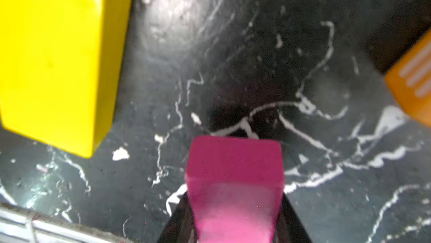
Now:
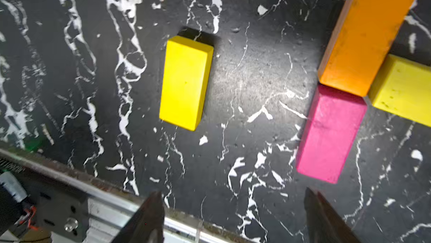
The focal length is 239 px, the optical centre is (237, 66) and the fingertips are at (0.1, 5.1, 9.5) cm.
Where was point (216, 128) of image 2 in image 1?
[144, 142]
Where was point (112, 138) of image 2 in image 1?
out of view
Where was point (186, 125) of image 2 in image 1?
[75, 150]
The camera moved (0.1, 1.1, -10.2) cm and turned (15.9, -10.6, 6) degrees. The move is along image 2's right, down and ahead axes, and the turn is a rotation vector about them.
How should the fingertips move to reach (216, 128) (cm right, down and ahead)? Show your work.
In image 1: (144, 142)
Lens distortion: small
With the camera's turn undone = (144, 142) rotated by (-15.9, 10.6, -6) degrees = (195, 226)
Shift in y = 226 - 128 = 98 px
Pixels from centre = 226 - 66 = 160 px
Depth = (focal length × move down - pixels from centre × move ahead) / shift = (239 × 1.1 - 160 × (-10.2)) / 98 = (262.9 - (-1632)) / 98 = 1894.9 / 98 = 19.3 cm
Right of the camera ≈ -1.7 cm
Down from the camera ≈ 4.7 cm
From the fingertips = (right, down, depth) - fingertips = (-1.7, 4.7, 19.3) - (0.1, 5.1, 9.5) = (-1.8, -0.4, 9.8) cm
Between the fingers? no
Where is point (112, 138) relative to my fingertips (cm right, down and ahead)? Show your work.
In image 1: out of view, so can't triangulate
Depth by eye ≈ 22.3 cm
Right of the camera ≈ -11.6 cm
Down from the camera ≈ 6.3 cm
From the fingertips = (right, down, depth) - fingertips = (-11.6, 6.3, 22.3) - (0.1, 5.1, 9.5) = (-11.7, 1.2, 12.8) cm
Between the fingers? no
